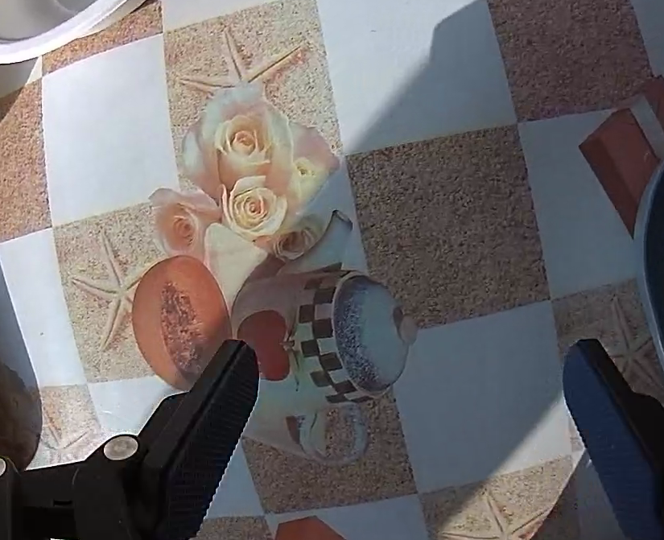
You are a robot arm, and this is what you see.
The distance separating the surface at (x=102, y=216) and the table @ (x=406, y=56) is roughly 0.16 meters.
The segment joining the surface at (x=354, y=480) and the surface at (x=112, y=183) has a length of 0.17 meters.
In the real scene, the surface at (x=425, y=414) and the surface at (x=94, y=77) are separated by 0.22 meters, point to point.
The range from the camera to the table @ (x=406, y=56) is 0.19 meters.
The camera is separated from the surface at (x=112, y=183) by 0.21 meters.
